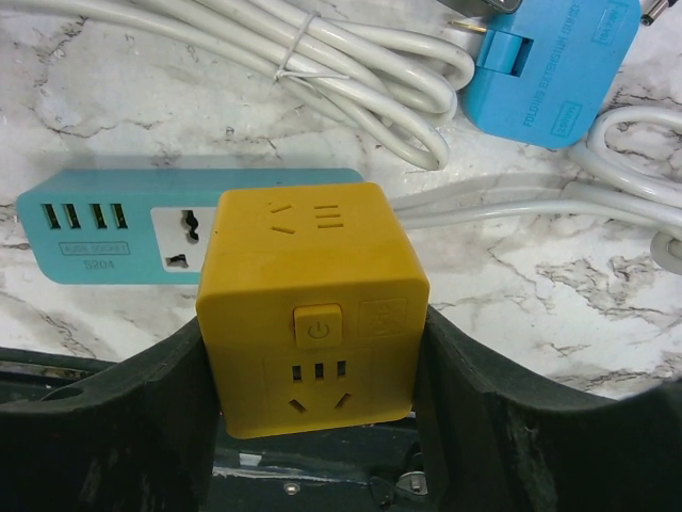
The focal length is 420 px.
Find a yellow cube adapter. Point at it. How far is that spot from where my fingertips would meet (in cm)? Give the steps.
Where the fingertips would meet: at (327, 313), depth ~ 14.9 cm
Yellow cube adapter: at (313, 299), depth ~ 10.4 cm
Ahead = object depth - fingertip depth = 10.4 - 14.9 = -4.5 cm
Right of the fingertips ~ -0.2 cm
Down from the fingertips ~ -1.0 cm
Total distance = sqrt(ahead**2 + right**2 + down**2) = sqrt((-4.5)**2 + (-0.2)**2 + (-1.0)**2) = 4.6 cm
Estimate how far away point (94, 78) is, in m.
0.189
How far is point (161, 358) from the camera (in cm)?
9.4
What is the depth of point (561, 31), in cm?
16.5
